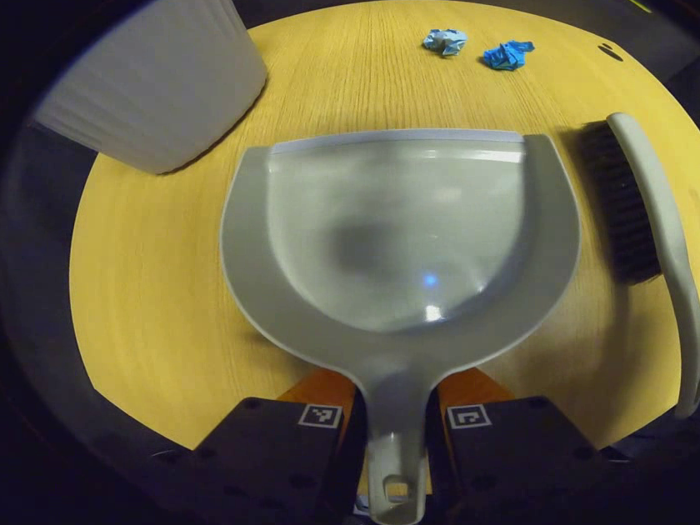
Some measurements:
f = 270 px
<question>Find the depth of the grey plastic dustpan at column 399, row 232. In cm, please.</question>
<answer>About 14.7 centimeters.</answer>
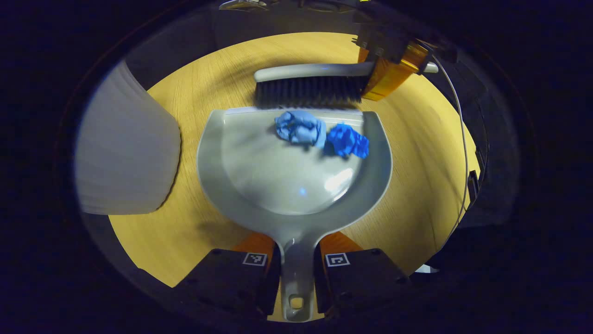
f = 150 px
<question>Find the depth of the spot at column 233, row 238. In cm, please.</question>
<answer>About 14.1 centimeters.</answer>
